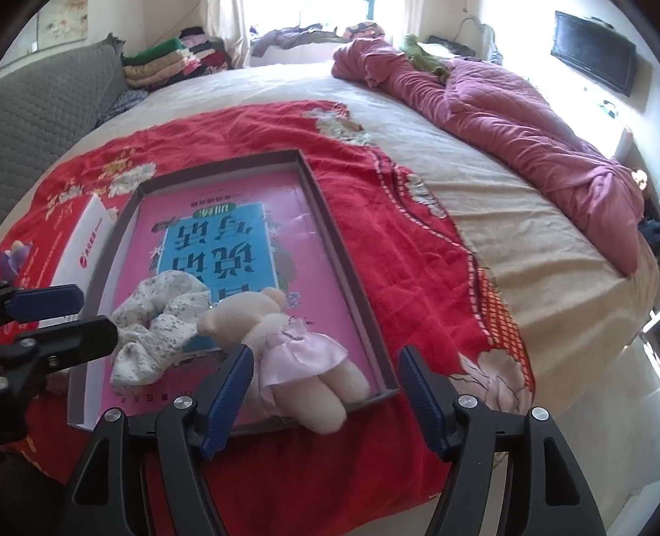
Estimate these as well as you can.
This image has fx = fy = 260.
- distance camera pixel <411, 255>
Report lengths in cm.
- approximately 24.5 centimetres
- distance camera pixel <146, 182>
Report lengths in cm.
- approximately 27.8 centimetres
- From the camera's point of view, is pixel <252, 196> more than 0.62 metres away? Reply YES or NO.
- NO
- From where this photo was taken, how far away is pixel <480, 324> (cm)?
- approximately 19.1 centimetres
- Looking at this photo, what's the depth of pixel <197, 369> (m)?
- approximately 0.160 metres
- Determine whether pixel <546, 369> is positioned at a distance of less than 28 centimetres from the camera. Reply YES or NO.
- YES
